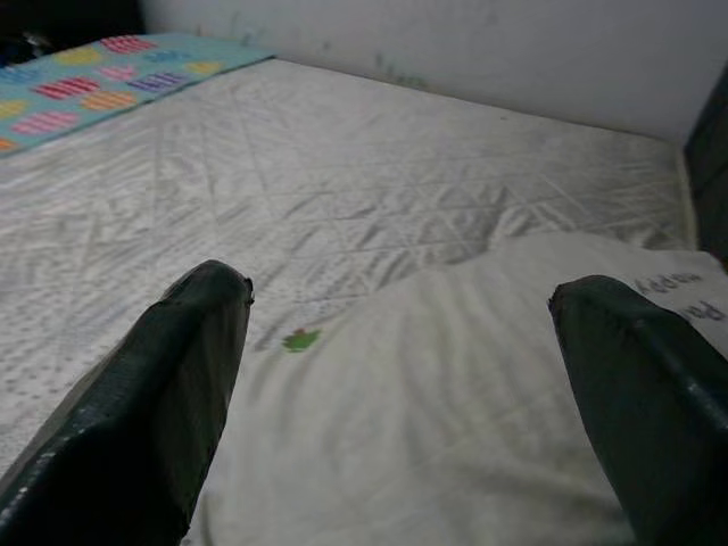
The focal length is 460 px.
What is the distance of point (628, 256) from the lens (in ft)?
1.544

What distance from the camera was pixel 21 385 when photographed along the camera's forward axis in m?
0.494

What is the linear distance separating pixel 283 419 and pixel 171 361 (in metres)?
0.283

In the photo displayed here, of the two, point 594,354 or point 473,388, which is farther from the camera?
point 473,388

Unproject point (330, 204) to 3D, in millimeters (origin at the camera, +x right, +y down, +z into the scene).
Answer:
(-58, -114, 815)

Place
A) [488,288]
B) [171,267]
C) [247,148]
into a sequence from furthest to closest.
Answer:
[247,148] → [171,267] → [488,288]

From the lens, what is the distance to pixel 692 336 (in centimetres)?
7.1

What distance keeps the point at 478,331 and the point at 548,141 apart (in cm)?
85.8

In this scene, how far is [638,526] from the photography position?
0.075 meters

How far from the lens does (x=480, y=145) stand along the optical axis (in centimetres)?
104.9

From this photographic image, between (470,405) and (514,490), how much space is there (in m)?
0.059

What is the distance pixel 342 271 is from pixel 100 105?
0.856 meters

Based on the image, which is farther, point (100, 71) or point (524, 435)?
point (100, 71)

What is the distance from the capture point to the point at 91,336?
0.553 meters

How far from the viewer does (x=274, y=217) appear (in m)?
0.772

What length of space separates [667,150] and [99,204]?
118.7 centimetres

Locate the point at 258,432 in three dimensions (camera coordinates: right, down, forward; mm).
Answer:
(-74, 116, 329)

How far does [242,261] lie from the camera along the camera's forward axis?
67.9 centimetres

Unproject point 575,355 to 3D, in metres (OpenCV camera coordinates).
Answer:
(0.044, 0.018, 0.096)

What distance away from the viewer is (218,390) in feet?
0.272

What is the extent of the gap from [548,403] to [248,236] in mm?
533

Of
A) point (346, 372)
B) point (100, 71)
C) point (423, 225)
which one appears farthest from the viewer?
point (100, 71)

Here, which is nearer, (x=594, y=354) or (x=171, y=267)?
(x=594, y=354)
